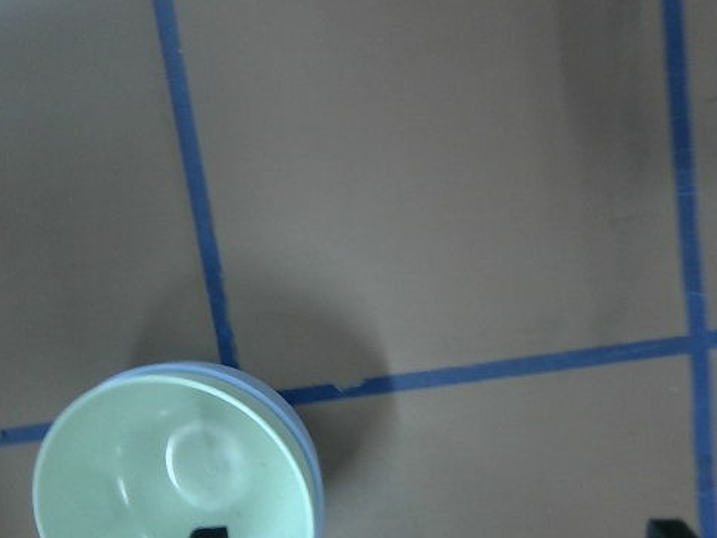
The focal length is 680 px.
Question: Could you estimate how far point (457, 61) is from the camera?
Answer: Point (457, 61) sits about 34 centimeters away.

Question: Check whether the distance from the camera to point (279, 177) exceeds 60 centimeters. Answer yes or no.
Answer: no

Question: Estimate, in the real 3D scene, the distance from point (279, 177) to point (616, 125).
Answer: About 17 centimeters.

Question: distance camera point (442, 135)
Answer: Roughly 34 centimeters.

